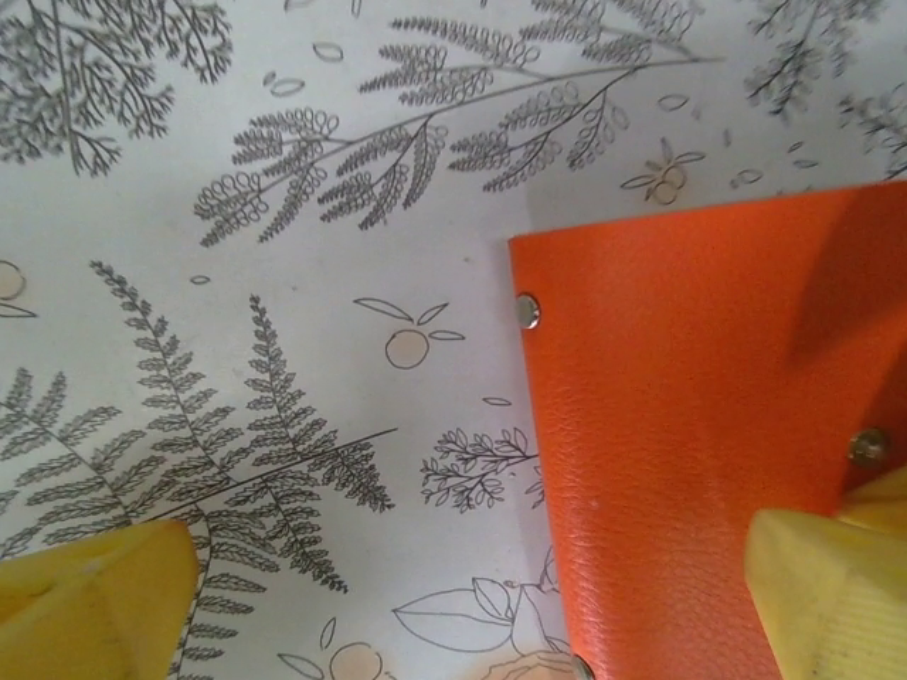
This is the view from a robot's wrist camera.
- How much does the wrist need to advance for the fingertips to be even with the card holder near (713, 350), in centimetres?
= 2.0
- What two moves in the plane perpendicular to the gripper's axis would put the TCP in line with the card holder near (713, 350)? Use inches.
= right 1.7 / up 1.1
